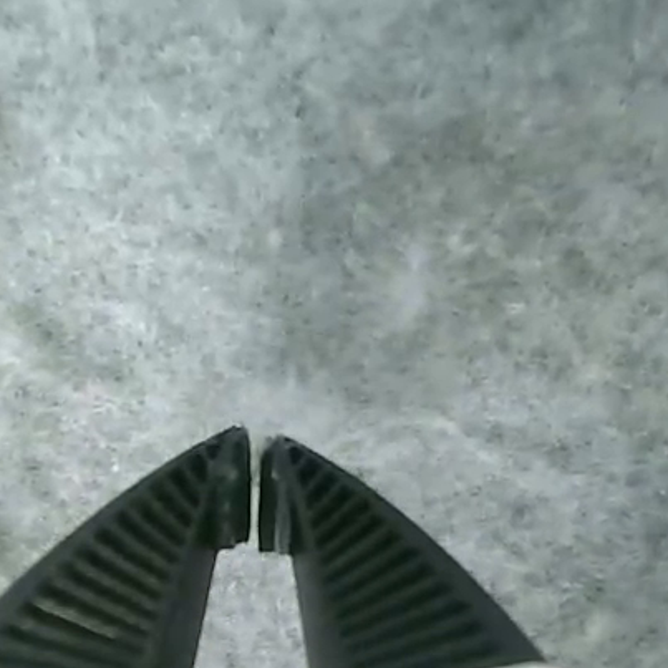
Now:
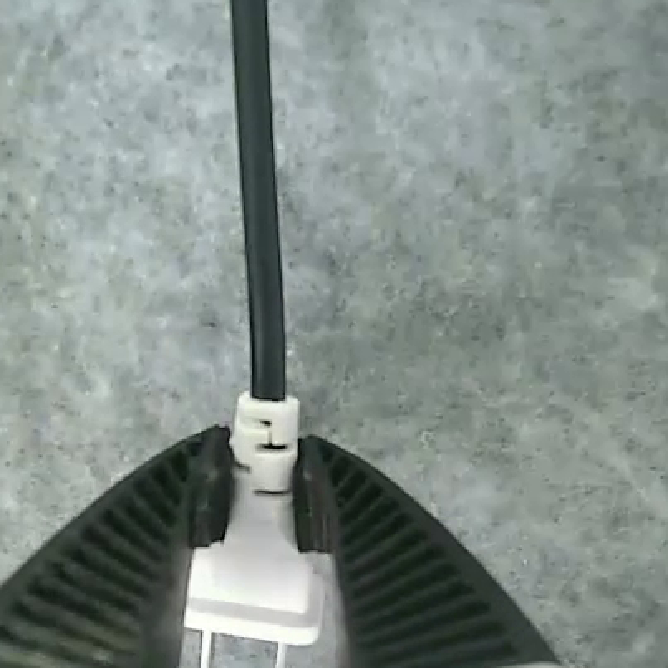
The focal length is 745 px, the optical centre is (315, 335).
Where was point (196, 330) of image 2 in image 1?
[21, 480]
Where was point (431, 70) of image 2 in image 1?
[120, 148]
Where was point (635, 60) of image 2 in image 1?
[319, 47]
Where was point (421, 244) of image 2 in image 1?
[191, 319]
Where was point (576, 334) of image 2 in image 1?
[386, 345]
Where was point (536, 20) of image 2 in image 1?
[198, 53]
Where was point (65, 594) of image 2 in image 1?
on the gripper
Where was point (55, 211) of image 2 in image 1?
out of view
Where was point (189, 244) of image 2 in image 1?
out of view
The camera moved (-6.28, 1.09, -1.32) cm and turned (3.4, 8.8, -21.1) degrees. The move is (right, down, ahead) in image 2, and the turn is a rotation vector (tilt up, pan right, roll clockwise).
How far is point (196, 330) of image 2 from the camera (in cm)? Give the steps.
Match in image 1: (21, 480)
Lens distortion: small
With the camera's turn undone = (21, 480) rotated by (-3.4, -8.8, 21.1) degrees = (-167, 390)
Shift in x = -167 - 196 = -363 px
Pixels from centre = -167 - 315 = -482 px
Depth = (focal length * move right - pixels from centre * move ahead) / shift = (745 * (-6.28) - (-482) * (-1.32)) / (-363) = (-4678.6 - 636.24) / (-363) = -5314.84 / (-363) = 14.6 cm
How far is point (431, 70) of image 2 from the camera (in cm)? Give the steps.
Match in image 1: (120, 148)
Lens distortion: small
With the camera's turn undone = (120, 148) rotated by (-3.4, -8.8, 21.1) degrees = (75, 106)
Shift in x = 75 - 431 = -356 px
Pixels from centre = 75 - 315 = -240 px
Depth = (focal length * move right - pixels from centre * move ahead) / shift = (745 * (-6.28) - (-240) * (-1.32)) / (-356) = (-4678.6 - 316.8) / (-356) = -4995.4 / (-356) = 14.0 cm
